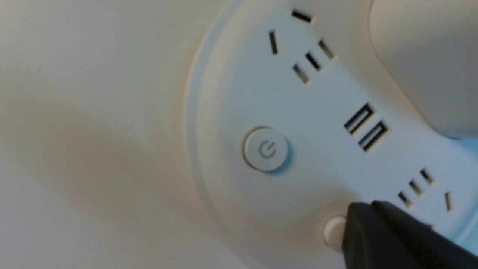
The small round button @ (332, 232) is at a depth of 11.9 cm.
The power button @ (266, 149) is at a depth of 11.2 cm.
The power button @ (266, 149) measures 1.6 cm across.
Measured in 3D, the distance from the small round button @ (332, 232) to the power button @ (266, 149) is 3.8 cm.
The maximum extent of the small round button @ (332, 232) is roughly 1.1 cm.
